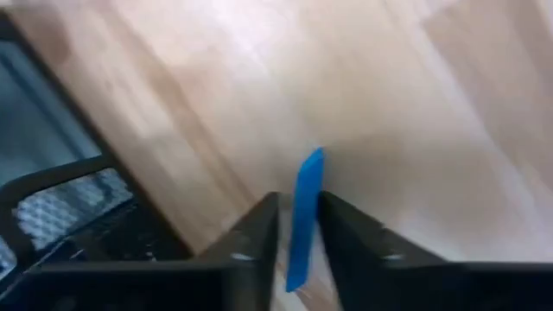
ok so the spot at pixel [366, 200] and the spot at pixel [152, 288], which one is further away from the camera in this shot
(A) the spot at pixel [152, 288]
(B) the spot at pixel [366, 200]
B
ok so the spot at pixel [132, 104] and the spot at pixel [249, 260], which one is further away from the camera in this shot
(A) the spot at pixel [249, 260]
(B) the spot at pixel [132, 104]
B
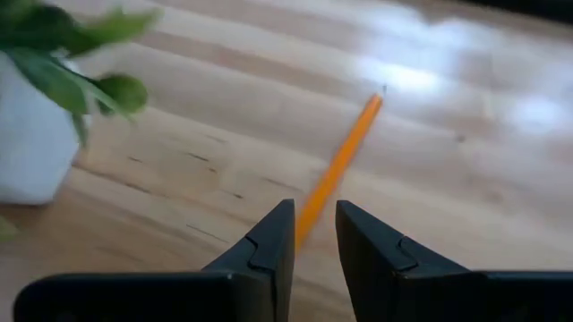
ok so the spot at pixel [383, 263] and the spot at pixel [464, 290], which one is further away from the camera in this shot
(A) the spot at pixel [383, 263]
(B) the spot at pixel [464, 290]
A
